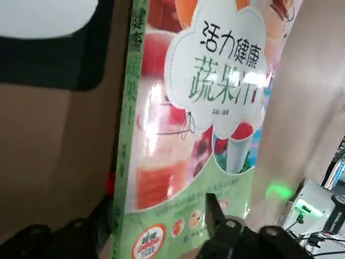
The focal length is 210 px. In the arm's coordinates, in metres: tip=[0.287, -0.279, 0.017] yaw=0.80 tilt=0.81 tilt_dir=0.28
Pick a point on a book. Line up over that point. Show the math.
Book: pixel (199, 119)
Where the gripper would land: (162, 200)
Gap right in the image ≈ 0.039 m
Gap up in the image ≈ 0.055 m
Image right, in the arm's axes = (cos(yaw), sin(yaw)) = (cos(0.80), sin(0.80)) = (0.697, 0.717)
Image up, in the arm's axes = (-sin(yaw), cos(yaw)) = (-0.717, 0.697)
Move = gap right × image right + gap up × image up = 0.039 × (0.697, 0.717) + 0.055 × (-0.717, 0.697) = (-0.012, 0.066) m
Target = tip + move = (0.287, -0.279) + (-0.012, 0.066) = (0.275, -0.213) m
Distance to move = √((-0.012)² + 0.066²) = 0.067 m
Lined up before the move (within 0.02 m)? 0.067 ≥ 0.02, so no
